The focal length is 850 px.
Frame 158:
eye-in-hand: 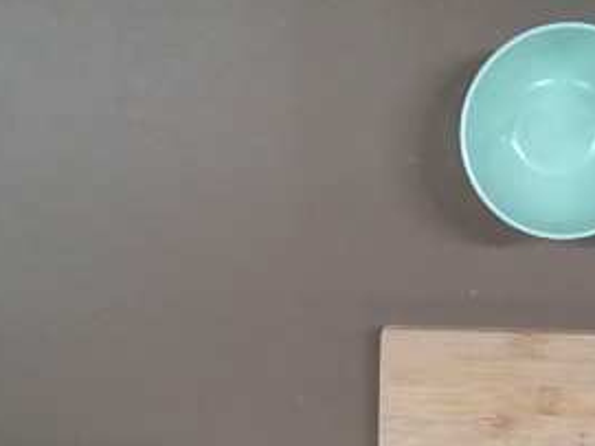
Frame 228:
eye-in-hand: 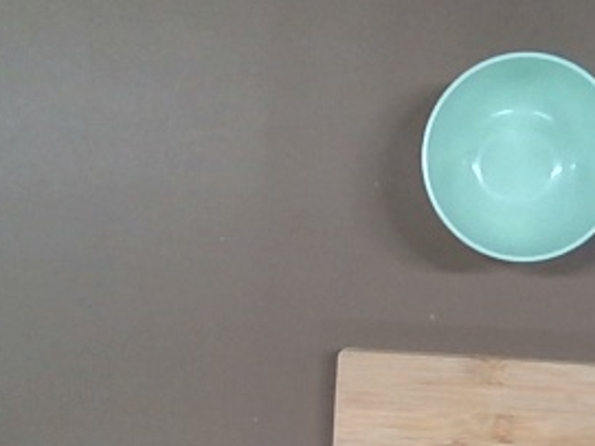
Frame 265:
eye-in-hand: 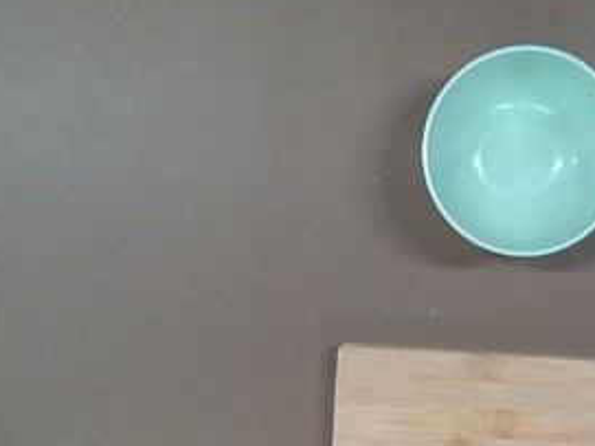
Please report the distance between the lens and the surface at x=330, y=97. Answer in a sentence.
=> The scene depth at the surface at x=330, y=97 is 56.0 centimeters.
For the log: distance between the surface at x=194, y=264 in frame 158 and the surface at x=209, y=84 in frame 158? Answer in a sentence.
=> The real-world distance between the surface at x=194, y=264 in frame 158 and the surface at x=209, y=84 in frame 158 is approximately 11.5 centimeters.
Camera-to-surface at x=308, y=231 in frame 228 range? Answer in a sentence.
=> The surface at x=308, y=231 in frame 228 lies at roughly 56.3 centimeters from the camera.
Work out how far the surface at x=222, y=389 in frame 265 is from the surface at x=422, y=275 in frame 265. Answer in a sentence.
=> The estimated distance from the surface at x=422, y=275 in frame 265 to the surface at x=222, y=389 in frame 265 is 15.3 centimeters.
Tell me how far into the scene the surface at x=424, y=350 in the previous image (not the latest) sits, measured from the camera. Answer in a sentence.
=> The surface at x=424, y=350 in the previous image (not the latest) has a depth from the camera of 54.9 centimeters.
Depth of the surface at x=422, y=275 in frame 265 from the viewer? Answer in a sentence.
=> The distance between the lens and the surface at x=422, y=275 in frame 265 is 54.9 centimeters.
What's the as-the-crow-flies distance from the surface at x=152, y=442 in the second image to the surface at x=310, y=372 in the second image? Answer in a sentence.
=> The segment joining the surface at x=152, y=442 in the second image and the surface at x=310, y=372 in the second image has a length of 11.8 centimeters.
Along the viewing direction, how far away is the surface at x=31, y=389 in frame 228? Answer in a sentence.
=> The range from the camera to the surface at x=31, y=389 in frame 228 is 58.7 centimeters.
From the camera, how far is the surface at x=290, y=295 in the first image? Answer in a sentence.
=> The surface at x=290, y=295 in the first image has a depth from the camera of 56.7 centimeters.
